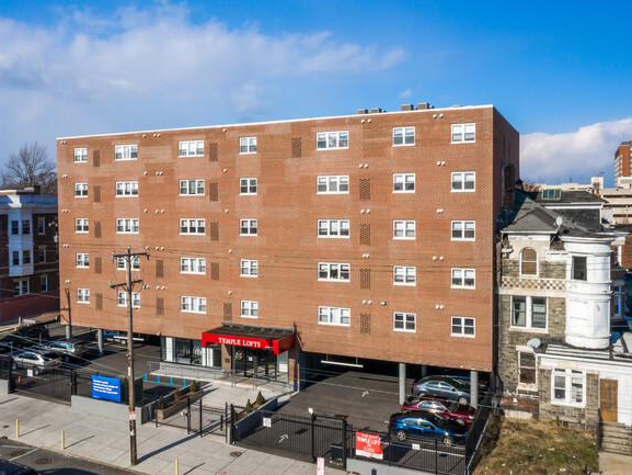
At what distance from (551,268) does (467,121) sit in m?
10.8

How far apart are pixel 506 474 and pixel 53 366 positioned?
1351 inches

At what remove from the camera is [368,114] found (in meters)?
34.6

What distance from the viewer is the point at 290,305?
37033mm

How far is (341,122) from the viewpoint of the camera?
3542 centimetres

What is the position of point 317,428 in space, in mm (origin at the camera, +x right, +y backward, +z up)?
(58, -29071, -10947)

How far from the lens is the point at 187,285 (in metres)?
40.5

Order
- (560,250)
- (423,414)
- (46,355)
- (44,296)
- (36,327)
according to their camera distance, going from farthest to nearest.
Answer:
(44,296)
(36,327)
(46,355)
(560,250)
(423,414)

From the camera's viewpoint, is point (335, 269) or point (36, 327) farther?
point (36, 327)

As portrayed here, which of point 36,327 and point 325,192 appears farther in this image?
point 36,327

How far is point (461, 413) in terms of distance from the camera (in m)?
28.8

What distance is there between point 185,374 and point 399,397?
17.0 m

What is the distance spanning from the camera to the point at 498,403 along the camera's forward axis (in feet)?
104

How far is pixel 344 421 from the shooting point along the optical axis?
2386 centimetres

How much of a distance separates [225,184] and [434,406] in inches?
861

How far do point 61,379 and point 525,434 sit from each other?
30.6 m

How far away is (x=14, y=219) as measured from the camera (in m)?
59.0

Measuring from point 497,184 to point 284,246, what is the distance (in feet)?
50.8

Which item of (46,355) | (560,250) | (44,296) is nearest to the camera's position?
(560,250)

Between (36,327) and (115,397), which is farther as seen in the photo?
(36,327)

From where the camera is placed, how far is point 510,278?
33.5 meters

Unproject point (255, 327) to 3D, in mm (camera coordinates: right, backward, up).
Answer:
(-4543, -38009, -6760)

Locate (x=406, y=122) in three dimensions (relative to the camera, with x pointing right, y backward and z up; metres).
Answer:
(6.03, -33.73, 7.64)
